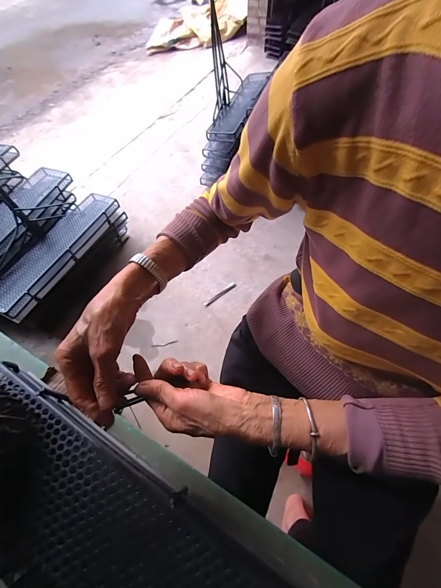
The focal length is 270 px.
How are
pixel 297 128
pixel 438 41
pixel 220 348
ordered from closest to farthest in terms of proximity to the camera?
1. pixel 438 41
2. pixel 297 128
3. pixel 220 348

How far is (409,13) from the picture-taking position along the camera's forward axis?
140 mm

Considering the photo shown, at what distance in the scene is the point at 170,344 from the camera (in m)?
1.10

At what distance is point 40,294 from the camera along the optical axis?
0.99 metres

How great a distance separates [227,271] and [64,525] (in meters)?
1.07

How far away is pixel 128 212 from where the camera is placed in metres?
1.52

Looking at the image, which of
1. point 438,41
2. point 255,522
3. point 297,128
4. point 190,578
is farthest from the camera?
point 255,522

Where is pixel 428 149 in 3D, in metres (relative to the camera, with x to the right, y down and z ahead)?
(0.115, -0.080, 0.149)

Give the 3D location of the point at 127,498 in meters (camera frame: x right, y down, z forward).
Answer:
(-0.103, 0.225, 0.299)

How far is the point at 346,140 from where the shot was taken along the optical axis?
0.605 ft

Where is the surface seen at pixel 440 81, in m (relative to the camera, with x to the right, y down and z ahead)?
(0.107, -0.103, 0.132)

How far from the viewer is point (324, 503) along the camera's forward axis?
464 millimetres

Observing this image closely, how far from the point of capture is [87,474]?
314 mm

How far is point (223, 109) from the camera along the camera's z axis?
1397 mm

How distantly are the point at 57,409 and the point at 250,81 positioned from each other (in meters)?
1.78

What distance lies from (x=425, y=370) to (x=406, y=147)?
219 mm

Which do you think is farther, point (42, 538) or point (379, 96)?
point (42, 538)

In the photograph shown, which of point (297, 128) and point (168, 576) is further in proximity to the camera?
point (168, 576)

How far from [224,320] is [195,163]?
1078mm

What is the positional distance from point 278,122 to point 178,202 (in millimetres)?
1463

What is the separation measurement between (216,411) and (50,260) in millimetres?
1016

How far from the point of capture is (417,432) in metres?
0.26

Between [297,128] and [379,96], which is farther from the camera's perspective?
[297,128]
